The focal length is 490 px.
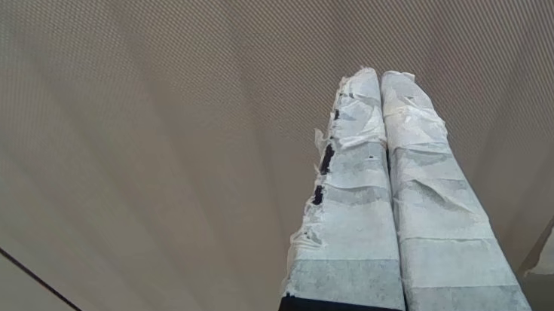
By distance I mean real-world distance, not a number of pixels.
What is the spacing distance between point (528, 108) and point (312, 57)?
0.423 feet

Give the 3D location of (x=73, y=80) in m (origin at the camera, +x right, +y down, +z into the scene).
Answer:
(-0.096, -0.036, 0.245)

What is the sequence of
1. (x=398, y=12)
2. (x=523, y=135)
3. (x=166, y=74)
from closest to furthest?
(x=398, y=12)
(x=166, y=74)
(x=523, y=135)

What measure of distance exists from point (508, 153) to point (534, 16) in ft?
0.36

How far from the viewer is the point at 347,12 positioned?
0.21 meters

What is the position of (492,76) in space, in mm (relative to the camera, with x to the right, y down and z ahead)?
(111, -41, 239)

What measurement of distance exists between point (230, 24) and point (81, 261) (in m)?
0.28

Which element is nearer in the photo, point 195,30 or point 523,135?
point 195,30

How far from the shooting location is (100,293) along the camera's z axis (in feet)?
1.53

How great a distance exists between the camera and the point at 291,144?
0.937 ft

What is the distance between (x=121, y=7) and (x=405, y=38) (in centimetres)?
12.4

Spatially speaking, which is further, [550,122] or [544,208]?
[544,208]

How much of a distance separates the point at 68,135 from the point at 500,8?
230mm

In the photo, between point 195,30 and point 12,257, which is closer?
point 195,30

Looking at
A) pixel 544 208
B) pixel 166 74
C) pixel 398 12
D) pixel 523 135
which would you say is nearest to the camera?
pixel 398 12

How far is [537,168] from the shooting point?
0.31 m

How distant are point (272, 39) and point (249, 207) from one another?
0.15 metres

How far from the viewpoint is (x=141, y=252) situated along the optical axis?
39.9 centimetres

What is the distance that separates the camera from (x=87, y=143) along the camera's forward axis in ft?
0.94

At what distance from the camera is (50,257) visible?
40.3cm

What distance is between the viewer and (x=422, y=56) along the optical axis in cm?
22.8

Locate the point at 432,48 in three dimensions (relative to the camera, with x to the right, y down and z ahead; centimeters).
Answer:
(7.4, -5.1, 22.4)

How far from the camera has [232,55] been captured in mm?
229
